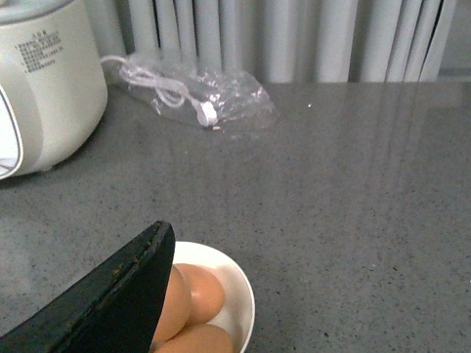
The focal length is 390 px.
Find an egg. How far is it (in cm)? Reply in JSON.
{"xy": [202, 349], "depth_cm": 22.6}
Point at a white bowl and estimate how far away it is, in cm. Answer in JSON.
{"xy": [236, 316], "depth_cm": 26.4}
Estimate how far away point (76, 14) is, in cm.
41.4
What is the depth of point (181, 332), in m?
0.239
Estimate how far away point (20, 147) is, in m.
0.363
